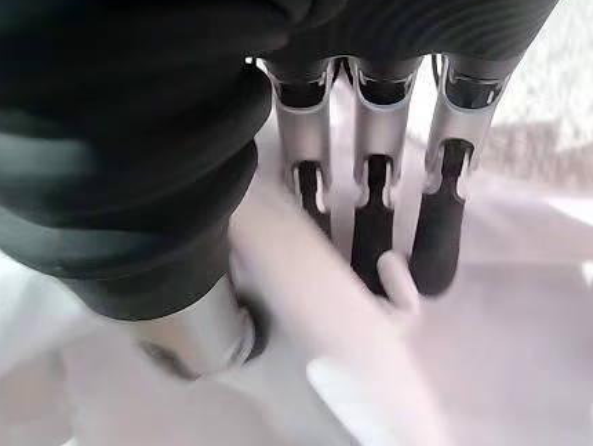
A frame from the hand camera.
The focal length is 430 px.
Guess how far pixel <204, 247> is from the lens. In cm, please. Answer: 7.4 cm
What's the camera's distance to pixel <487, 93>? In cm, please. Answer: 11.1 cm
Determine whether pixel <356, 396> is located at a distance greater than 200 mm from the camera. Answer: nope
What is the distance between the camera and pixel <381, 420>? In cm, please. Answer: 11.8 cm
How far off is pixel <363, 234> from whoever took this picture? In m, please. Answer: 0.151 m
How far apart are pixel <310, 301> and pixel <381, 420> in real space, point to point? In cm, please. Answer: 4.0 cm
